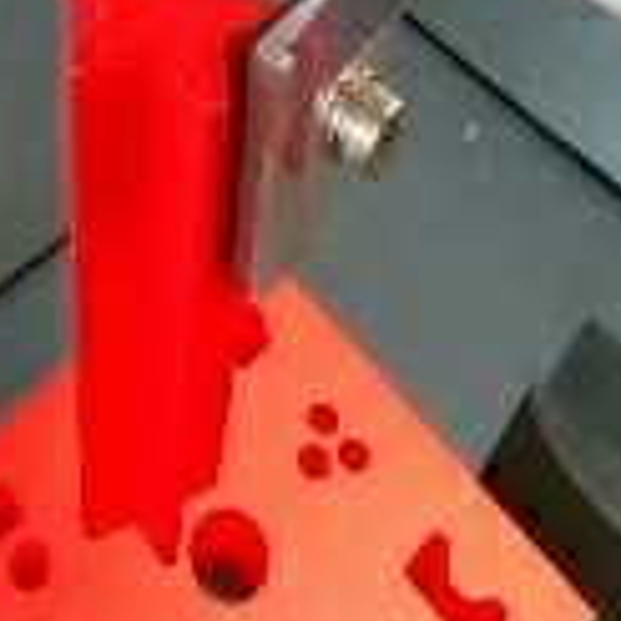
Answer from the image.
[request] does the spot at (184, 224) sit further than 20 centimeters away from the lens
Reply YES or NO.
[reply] NO.
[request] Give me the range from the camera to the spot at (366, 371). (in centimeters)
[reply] Around 41.3 centimeters.
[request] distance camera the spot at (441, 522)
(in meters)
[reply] Around 0.380 meters.
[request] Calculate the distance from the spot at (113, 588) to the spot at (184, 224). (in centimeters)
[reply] ~23.6 centimeters
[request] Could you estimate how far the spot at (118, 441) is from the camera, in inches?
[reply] The camera is 6.3 inches from the spot at (118, 441).
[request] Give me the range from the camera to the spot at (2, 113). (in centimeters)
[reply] 43.9 centimeters, roughly.
